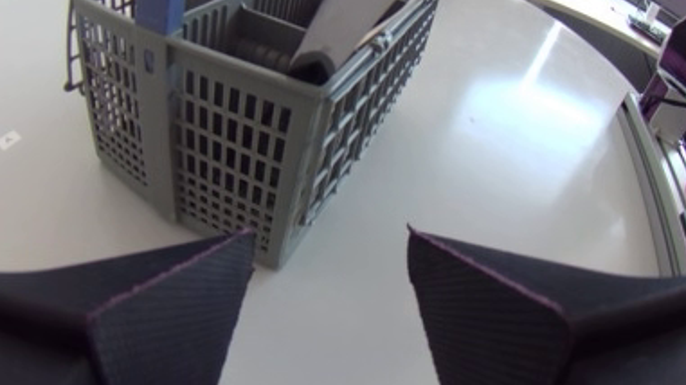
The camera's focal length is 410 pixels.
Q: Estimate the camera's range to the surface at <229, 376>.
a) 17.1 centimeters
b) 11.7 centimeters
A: a) 17.1 centimeters
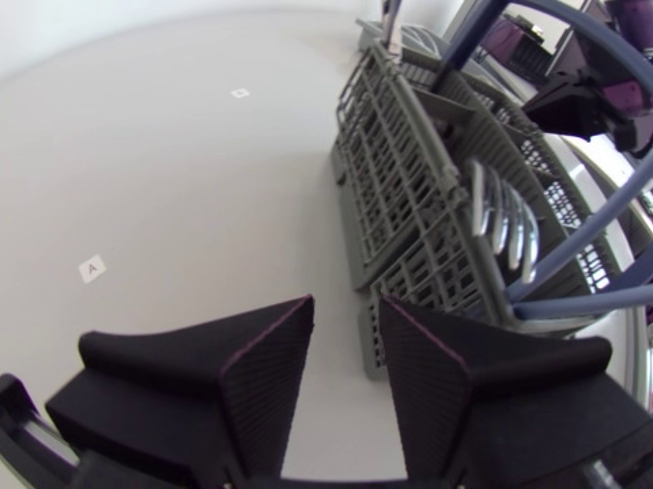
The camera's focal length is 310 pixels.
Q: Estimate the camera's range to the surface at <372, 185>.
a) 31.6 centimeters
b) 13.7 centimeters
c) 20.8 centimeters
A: c) 20.8 centimeters
